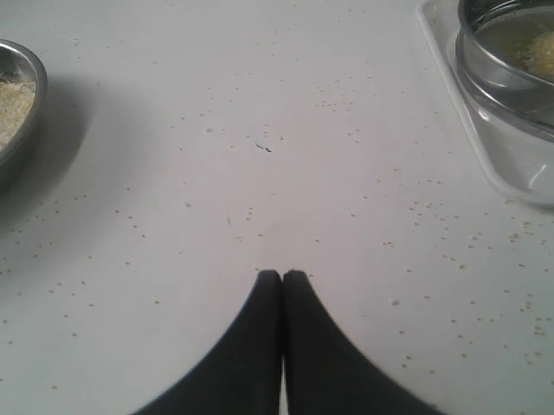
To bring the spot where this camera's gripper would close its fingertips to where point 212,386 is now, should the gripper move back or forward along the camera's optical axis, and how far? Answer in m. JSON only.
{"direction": "back", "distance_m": 0.054}

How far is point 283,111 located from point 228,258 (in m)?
0.142

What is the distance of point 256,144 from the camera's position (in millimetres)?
326

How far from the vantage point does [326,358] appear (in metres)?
0.075

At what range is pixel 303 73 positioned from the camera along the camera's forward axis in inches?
15.02

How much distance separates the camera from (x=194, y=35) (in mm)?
435

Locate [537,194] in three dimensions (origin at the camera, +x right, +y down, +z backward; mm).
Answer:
(166, 4, -272)

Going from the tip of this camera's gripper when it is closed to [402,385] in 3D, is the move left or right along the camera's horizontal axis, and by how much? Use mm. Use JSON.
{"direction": "right", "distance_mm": 59}

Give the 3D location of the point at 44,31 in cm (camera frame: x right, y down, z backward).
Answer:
(-24.6, -16.7, -45.8)

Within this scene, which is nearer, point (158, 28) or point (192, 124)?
point (192, 124)

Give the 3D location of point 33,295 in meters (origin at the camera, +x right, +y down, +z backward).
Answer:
(-0.144, 0.064, -0.256)

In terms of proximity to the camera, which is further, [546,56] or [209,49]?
[209,49]

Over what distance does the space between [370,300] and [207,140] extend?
174 mm

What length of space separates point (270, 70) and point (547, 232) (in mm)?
250

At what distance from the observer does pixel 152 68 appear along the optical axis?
40.1 centimetres

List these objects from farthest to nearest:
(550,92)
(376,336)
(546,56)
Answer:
(546,56) → (550,92) → (376,336)

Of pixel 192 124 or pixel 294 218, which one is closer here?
pixel 294 218

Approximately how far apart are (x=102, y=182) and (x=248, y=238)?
0.121 metres

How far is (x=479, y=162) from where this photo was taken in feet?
0.962

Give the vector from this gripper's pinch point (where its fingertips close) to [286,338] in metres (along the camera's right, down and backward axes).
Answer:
(0.001, 0.001, 0.027)

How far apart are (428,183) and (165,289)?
7.22 inches

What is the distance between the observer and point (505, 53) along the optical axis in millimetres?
366

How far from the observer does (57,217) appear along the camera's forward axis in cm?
29.3

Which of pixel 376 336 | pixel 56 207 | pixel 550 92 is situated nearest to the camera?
pixel 376 336

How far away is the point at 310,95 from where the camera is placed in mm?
360

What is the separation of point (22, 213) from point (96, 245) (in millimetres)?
66

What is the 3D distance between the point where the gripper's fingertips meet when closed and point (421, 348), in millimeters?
133
